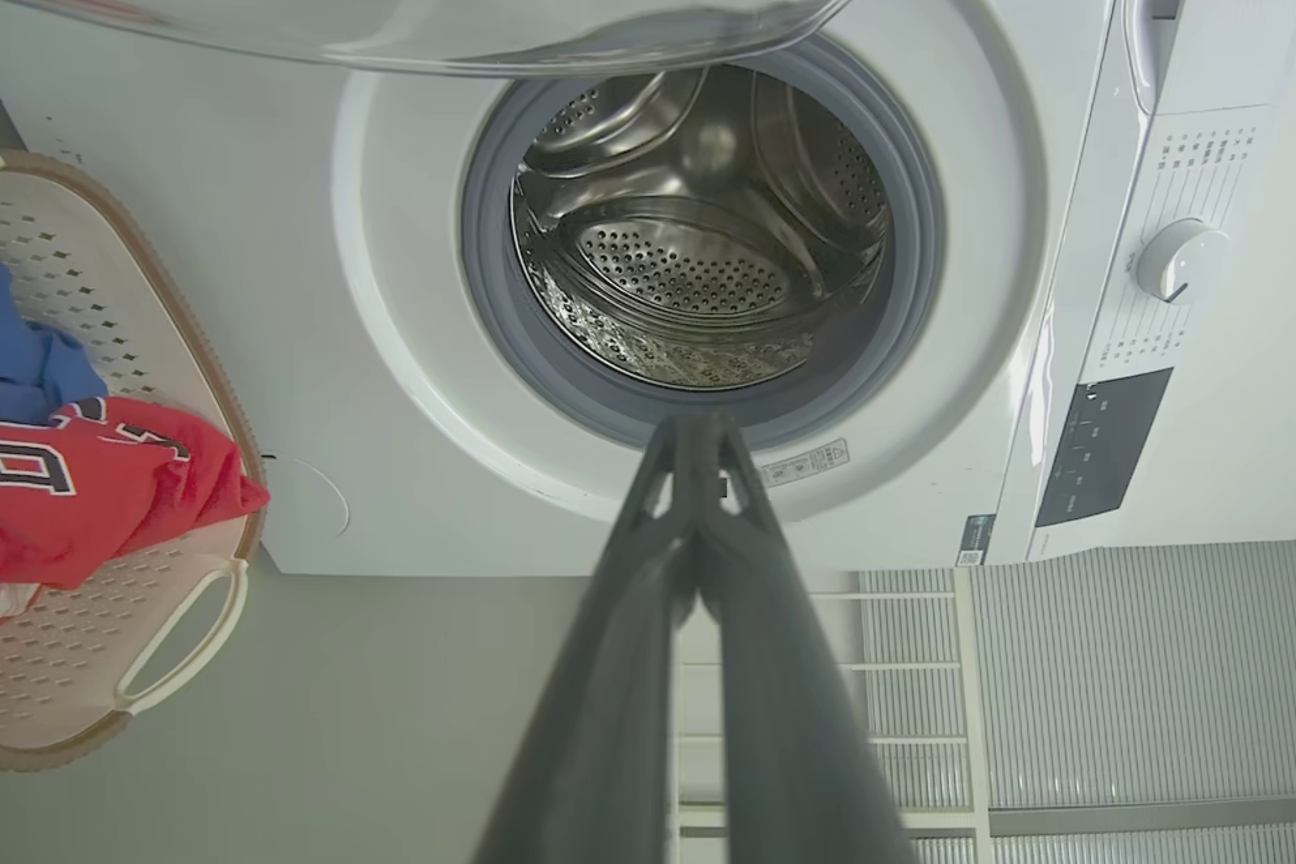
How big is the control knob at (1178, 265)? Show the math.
Physical size ≈ 5.6 cm
Endpoints: (1158, 298), (1204, 224)
Size in pixels = √((1204 − 1158)² + (298 − 224)²) = 87 px
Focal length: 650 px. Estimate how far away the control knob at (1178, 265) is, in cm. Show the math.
Distance = focal length × physical size / size in pixels = 650 × 5.6 / 87 = 41.8 cm
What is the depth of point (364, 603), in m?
0.842
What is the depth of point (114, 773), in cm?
49.7
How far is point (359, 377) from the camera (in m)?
0.516
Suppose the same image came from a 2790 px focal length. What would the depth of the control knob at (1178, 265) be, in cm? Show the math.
Distance = focal length × physical size / size in pixels = 2790 × 5.6 / 87 = 179.6 cm
